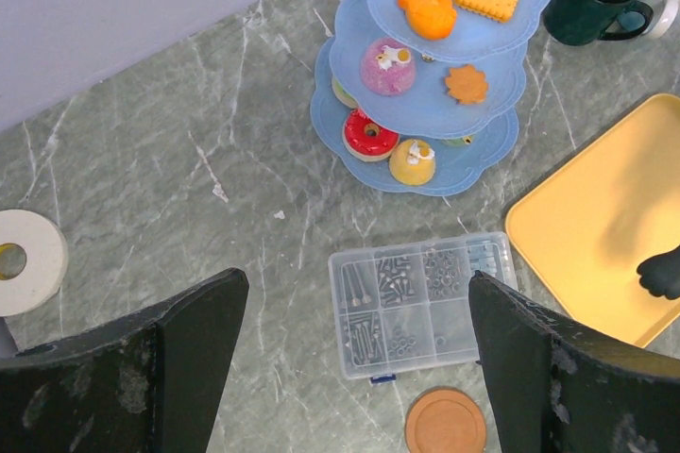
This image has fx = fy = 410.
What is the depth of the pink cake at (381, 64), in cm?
39.6
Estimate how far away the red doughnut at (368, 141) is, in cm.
48.6
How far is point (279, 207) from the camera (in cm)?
49.3
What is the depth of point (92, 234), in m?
0.476
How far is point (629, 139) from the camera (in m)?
0.527
